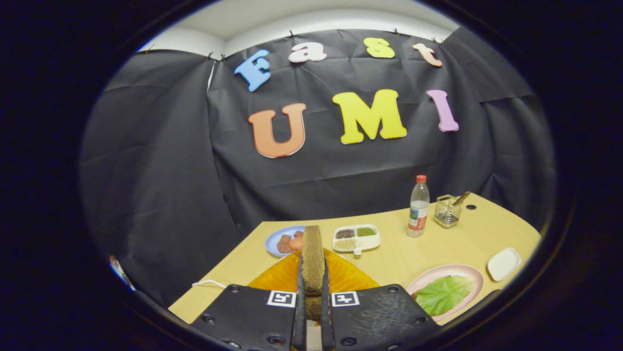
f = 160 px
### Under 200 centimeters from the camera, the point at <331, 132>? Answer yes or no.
yes

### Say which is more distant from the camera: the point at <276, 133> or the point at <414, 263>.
the point at <276, 133>

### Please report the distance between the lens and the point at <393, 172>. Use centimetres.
77.6 centimeters

